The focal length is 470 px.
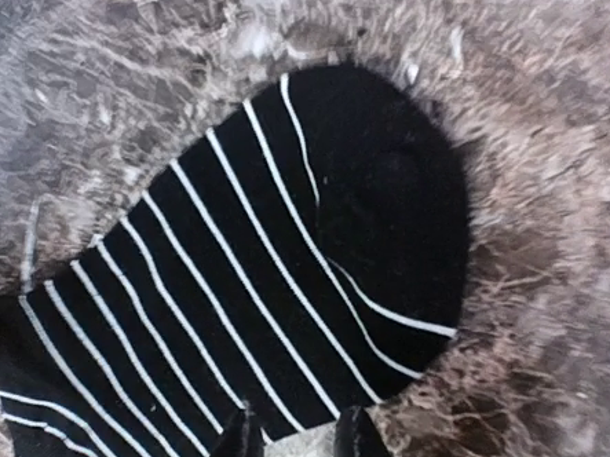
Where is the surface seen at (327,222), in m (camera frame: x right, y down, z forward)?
(0.006, -0.002, 0.120)

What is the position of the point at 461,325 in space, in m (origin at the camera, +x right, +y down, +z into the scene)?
(0.040, 0.024, 0.114)

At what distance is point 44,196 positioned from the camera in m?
0.15

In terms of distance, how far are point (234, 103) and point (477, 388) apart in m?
0.10

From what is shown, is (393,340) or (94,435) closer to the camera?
(393,340)

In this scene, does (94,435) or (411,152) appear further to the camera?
(94,435)

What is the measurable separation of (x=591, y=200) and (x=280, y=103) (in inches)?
3.39

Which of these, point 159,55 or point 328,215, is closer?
point 328,215

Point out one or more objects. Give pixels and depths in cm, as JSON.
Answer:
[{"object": "black striped sock", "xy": [247, 302], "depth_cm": 12.6}]

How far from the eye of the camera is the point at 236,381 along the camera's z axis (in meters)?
0.13

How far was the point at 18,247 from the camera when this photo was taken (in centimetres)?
15.6

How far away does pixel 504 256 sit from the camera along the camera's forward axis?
4.40 inches

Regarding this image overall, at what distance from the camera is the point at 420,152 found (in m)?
0.12

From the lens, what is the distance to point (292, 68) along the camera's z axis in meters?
0.13

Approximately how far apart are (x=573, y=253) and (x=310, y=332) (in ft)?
0.24

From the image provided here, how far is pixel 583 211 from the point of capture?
10.6 centimetres

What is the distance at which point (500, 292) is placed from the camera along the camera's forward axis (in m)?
0.11

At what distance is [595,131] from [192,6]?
124 millimetres
